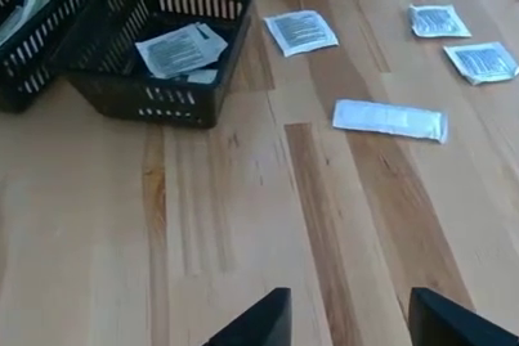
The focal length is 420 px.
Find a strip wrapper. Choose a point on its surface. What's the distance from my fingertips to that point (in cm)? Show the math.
Where the fingertips would meet: at (357, 302), depth ≈ 10.9 cm
Strip wrapper: at (390, 121), depth ≈ 32.3 cm
Ahead = object depth - fingertip depth = 32.3 - 10.9 = 21.4 cm
Right of the fingertips ≈ 4.6 cm
Down from the fingertips ≈ -10.4 cm
Straight-line distance = sqrt(ahead^2 + right^2 + down^2) = sqrt(21.4^2 + 4.6^2 + (-10.4)^2) = 24.2 cm
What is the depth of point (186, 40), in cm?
34.8
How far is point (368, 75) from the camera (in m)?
0.351
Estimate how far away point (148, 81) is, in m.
0.268
